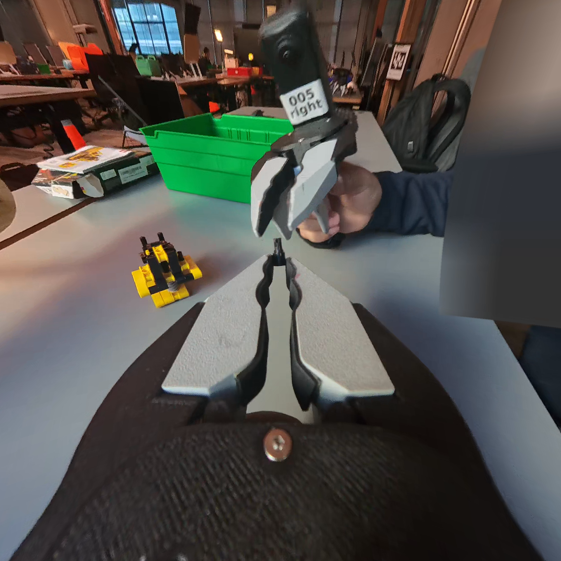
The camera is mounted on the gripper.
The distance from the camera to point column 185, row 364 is 7.1 cm.
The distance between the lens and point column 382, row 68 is 270.3 cm.
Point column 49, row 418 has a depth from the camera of 16.0 cm.
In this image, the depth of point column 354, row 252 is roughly 31.5 cm.
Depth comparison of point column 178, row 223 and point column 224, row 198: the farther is point column 224, row 198.
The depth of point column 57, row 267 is 27.9 cm.
